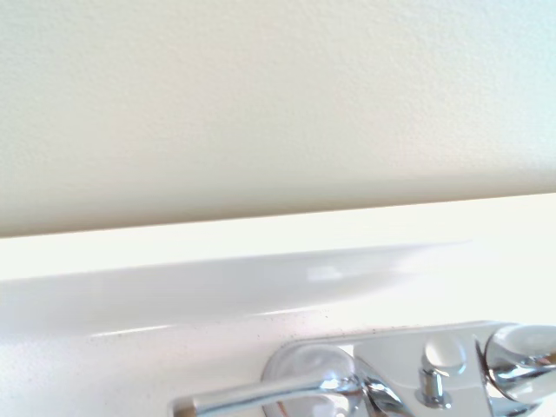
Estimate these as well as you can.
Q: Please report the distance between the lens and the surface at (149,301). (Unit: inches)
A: 10.7 in
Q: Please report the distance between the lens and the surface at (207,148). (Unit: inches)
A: 10.8 in
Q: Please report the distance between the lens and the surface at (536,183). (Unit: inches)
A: 13.5 in
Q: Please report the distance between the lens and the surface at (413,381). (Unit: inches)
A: 10.7 in
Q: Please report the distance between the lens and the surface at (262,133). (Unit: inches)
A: 10.8 in
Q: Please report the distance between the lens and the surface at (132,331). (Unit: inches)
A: 11.0 in
